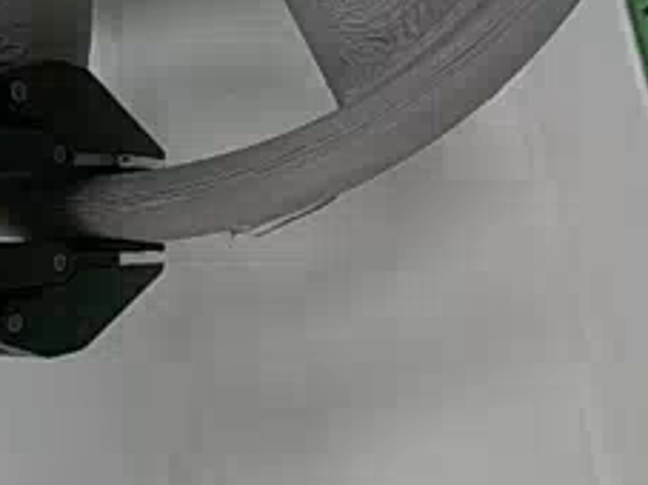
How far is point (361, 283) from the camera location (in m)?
0.373

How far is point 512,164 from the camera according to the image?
0.444 m

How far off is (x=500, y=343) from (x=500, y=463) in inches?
3.11

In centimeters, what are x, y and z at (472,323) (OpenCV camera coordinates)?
(10.0, 5.5, 40.9)

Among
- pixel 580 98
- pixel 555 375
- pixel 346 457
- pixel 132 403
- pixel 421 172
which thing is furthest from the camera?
pixel 580 98

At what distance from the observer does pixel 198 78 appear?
349mm

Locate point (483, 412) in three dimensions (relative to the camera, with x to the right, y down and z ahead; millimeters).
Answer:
(107, 113, 406)

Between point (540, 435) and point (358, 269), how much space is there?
18.8 cm

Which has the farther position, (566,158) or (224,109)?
(566,158)

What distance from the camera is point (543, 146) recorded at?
1.520ft

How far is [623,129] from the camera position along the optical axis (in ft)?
1.709

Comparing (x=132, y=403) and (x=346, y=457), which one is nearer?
(x=132, y=403)

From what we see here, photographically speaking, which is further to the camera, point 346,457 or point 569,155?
point 569,155

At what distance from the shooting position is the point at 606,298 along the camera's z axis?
48.0cm

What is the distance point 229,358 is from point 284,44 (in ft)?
0.604

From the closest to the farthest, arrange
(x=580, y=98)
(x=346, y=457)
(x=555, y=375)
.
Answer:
(x=346, y=457), (x=555, y=375), (x=580, y=98)

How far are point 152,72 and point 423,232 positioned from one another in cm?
18.7

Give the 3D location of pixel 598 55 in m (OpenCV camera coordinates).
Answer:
(0.245, -0.168, 0.516)

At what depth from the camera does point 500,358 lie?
0.417m

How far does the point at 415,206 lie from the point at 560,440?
20.6 cm

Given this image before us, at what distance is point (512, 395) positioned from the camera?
419mm

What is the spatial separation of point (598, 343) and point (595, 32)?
27.8 centimetres

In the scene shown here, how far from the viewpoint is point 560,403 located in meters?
0.441
